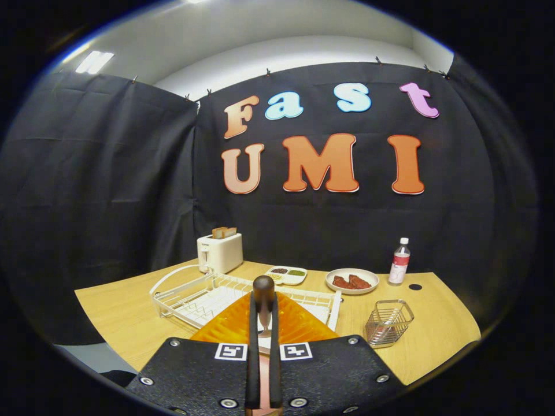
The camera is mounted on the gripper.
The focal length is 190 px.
In camera coordinates, the dish rack at (188, 294) has a depth of 43 cm.
Measured from the camera, pixel (200, 196) is 108 cm away.
The range from the camera to pixel (414, 276) is 55 cm.
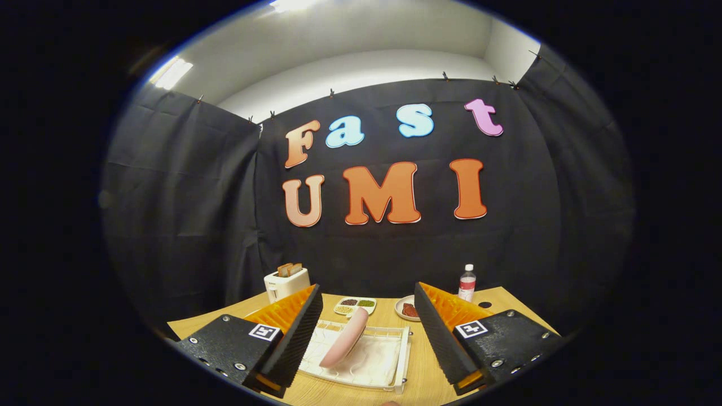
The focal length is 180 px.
In camera coordinates, pixel (382, 181) has a depth of 80 cm.
Measured from the camera, the small plate at (407, 308) is 55 cm away.
The range from the camera to the desk at (496, 299) is 49 cm.
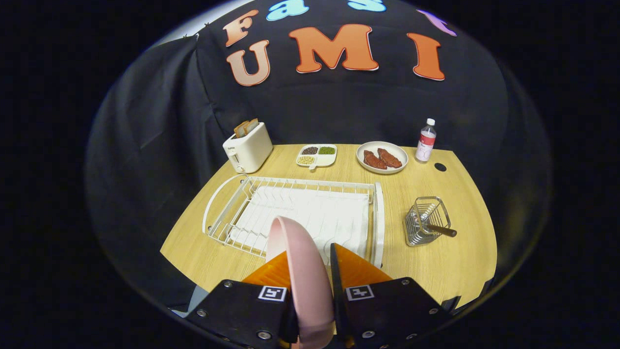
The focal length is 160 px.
In camera coordinates, pixel (357, 81) has a depth of 51 cm.
Measured from the camera, pixel (404, 147) is 60 cm away.
The range from the camera to the white toaster at (248, 148) is 53 cm.
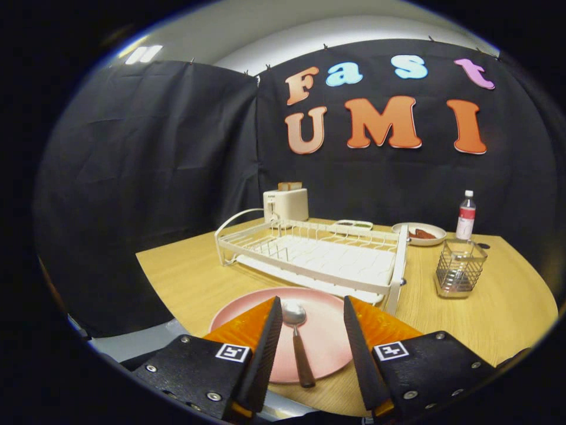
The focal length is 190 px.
In camera coordinates, the pink plate at (323, 348) has a depth of 17 cm.
Measured from the camera, the shallow bowl at (419, 234) is 50 cm away.
The range from the camera to the spoon at (298, 345) is 18 cm.
